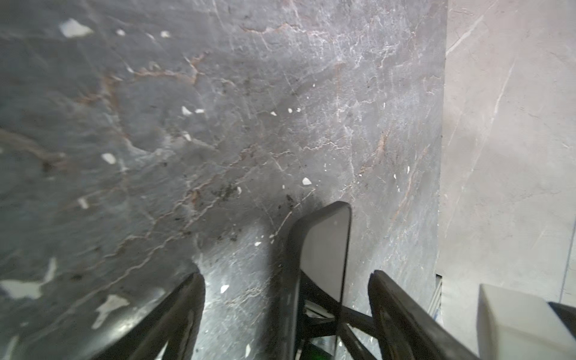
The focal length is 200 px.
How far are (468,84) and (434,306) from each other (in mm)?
470

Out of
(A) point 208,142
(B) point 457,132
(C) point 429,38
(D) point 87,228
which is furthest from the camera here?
(B) point 457,132

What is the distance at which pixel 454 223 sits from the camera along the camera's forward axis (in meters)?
0.466

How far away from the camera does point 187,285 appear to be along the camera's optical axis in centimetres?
8.3

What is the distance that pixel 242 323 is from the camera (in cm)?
11.6

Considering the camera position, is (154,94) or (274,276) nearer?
(154,94)

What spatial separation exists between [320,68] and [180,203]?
4.71 inches

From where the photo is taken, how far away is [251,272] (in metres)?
0.117

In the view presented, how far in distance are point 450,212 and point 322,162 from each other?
48.1 cm

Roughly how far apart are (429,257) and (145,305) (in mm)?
489

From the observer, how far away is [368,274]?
223 mm

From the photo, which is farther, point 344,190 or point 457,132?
point 457,132

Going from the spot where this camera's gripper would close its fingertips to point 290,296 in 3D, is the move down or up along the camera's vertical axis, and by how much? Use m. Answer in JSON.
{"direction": "down", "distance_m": 0.022}

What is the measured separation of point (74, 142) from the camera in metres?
0.066

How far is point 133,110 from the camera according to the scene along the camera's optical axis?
2.95 inches

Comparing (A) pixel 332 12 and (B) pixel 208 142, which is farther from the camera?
(A) pixel 332 12

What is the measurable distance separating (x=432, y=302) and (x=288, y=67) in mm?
589

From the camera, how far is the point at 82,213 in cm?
6.8

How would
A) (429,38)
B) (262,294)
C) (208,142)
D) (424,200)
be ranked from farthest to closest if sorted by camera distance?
(424,200)
(429,38)
(262,294)
(208,142)

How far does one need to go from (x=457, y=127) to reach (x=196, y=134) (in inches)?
20.56

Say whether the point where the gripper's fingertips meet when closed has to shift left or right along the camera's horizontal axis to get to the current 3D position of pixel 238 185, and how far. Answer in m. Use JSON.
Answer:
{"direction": "left", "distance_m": 0.025}

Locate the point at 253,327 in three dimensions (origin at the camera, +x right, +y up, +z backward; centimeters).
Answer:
(-2.0, -8.8, -12.1)

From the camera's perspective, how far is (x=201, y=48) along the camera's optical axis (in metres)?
0.089

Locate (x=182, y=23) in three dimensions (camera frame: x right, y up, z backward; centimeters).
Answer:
(-4.3, 5.7, -8.3)

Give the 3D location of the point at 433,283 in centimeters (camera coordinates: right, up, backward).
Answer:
(32.6, -23.7, -45.2)

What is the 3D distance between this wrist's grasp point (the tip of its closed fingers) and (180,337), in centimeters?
4.5

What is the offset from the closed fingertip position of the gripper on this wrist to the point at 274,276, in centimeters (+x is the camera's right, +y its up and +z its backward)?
(-0.8, -1.2, -3.5)
